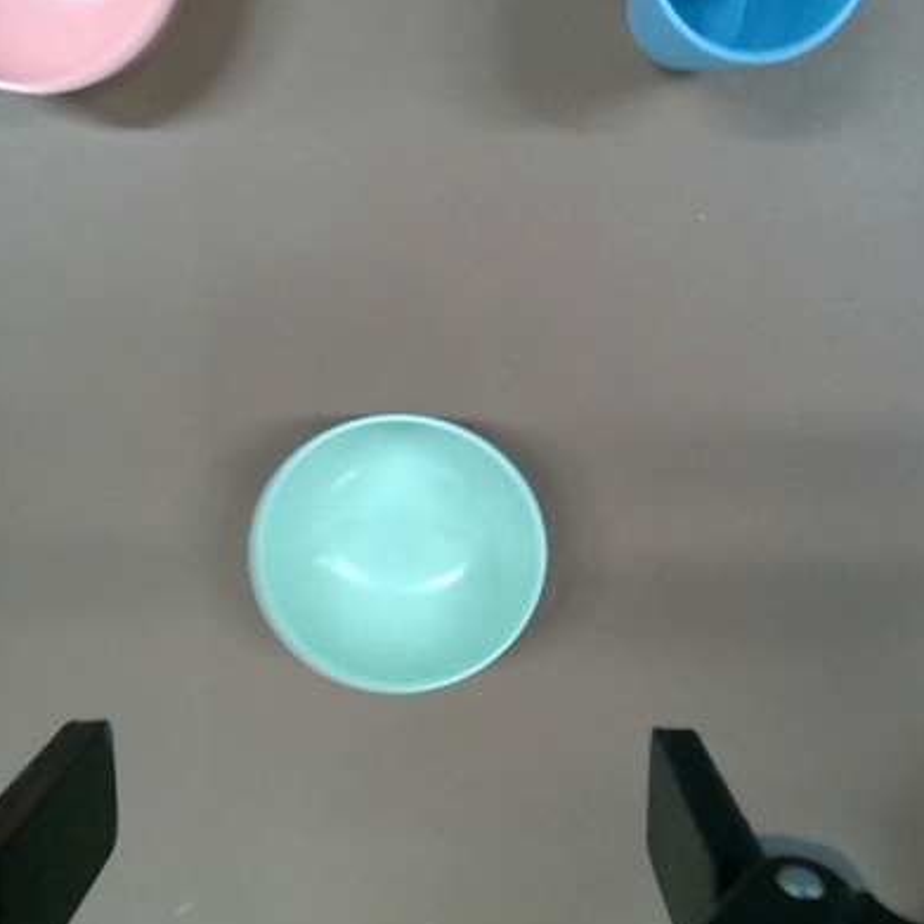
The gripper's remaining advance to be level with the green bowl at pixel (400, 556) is 30 cm.
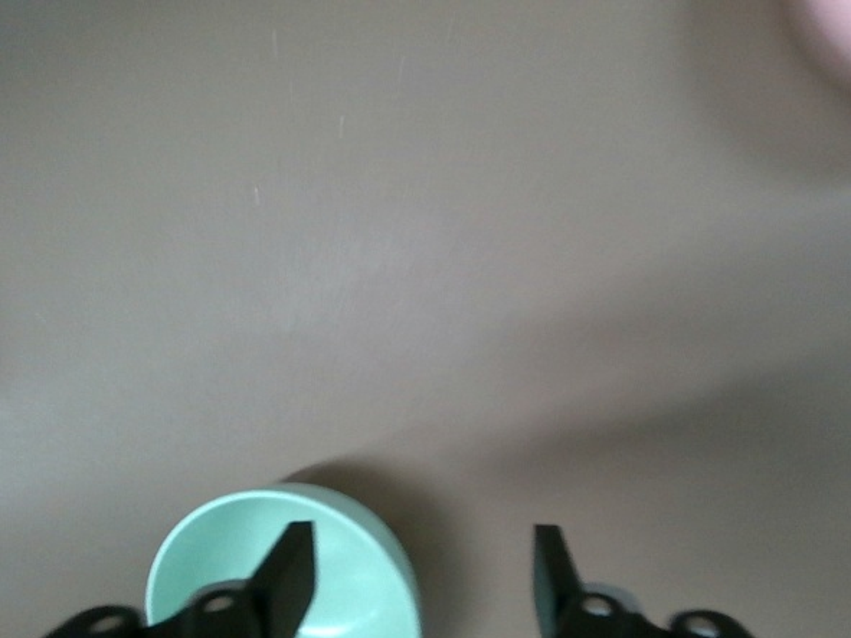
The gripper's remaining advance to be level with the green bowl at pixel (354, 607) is 13 cm.
